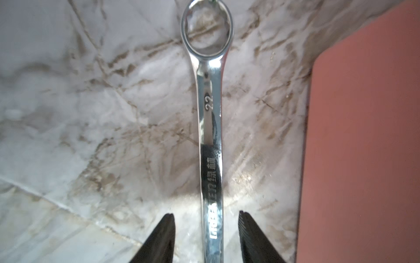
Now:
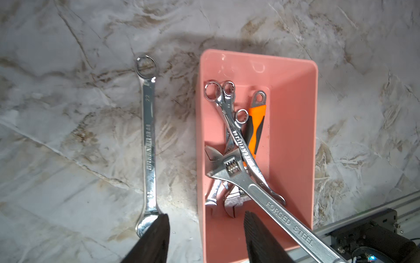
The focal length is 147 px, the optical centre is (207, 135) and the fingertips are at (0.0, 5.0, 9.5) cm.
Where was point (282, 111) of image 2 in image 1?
out of view
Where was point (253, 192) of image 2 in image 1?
out of view
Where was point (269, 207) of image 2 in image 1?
out of view
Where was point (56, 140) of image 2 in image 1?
[60, 189]
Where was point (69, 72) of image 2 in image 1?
[57, 61]
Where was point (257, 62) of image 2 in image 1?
out of view
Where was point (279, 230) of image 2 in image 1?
out of view
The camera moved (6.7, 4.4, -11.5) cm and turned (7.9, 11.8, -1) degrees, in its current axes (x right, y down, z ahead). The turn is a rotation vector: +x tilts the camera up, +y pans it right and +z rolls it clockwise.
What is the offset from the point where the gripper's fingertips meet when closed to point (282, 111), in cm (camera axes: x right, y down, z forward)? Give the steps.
Match in image 1: out of view, so can't triangulate
Depth by eye ≈ 24.1 cm
Right of the camera = (x - centre x) · depth / focal length = (282 - 207) · 24.1 / 147 = 12.3 cm
Down from the camera = (y - centre y) · depth / focal length = (111 - 135) · 24.1 / 147 = -3.9 cm
Offset = (right, down, depth) - fingertips = (12.3, -3.9, 24.1) - (0.0, 5.0, 9.5) = (12.3, -8.9, 14.6) cm
Is that point where the fingertips would close? no
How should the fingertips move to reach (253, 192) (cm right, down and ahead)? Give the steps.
Match in image 1: out of view, so can't triangulate
Depth by eye ≈ 21.5 cm
Right of the camera ≈ 6.8 cm
Down from the camera ≈ 7.7 cm
Offset = (right, down, depth) - fingertips = (6.8, 7.7, 21.5) - (0.0, 5.0, 9.5) = (6.8, 2.7, 12.0) cm
Is that point where the fingertips would close? no
